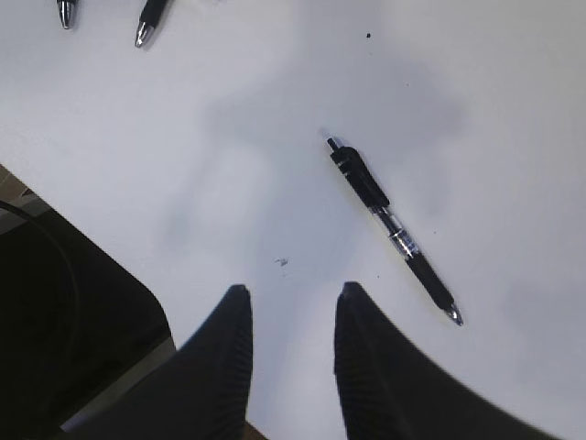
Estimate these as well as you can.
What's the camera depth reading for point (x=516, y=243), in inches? The camera sees point (x=516, y=243) at a depth of 11.6 in.
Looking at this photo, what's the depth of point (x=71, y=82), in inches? The distance from the camera to point (x=71, y=82) is 12.0 in.
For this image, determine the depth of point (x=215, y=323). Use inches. Along the camera's viewing axis, point (x=215, y=323) is 3.7 in out.
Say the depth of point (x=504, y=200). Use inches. The distance between the lens and point (x=504, y=200) is 11.6 in.
